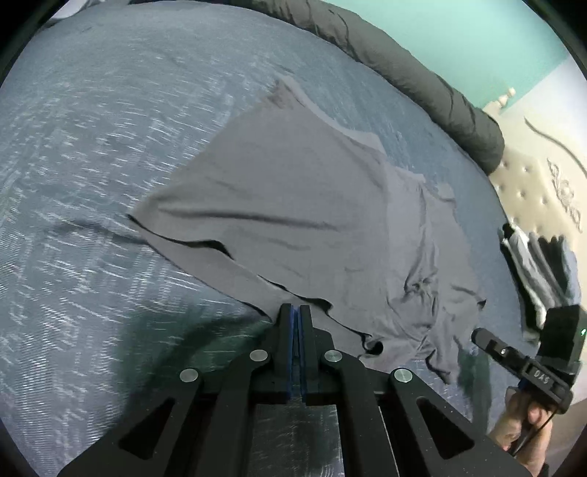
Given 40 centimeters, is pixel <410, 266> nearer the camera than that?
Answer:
yes
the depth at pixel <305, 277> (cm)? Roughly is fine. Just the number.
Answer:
15
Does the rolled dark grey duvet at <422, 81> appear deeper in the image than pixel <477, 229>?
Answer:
yes
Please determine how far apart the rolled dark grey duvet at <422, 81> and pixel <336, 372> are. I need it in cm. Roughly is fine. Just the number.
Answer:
101
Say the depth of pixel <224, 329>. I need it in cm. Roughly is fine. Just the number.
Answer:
11
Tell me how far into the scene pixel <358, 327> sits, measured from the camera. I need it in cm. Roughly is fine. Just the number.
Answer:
15
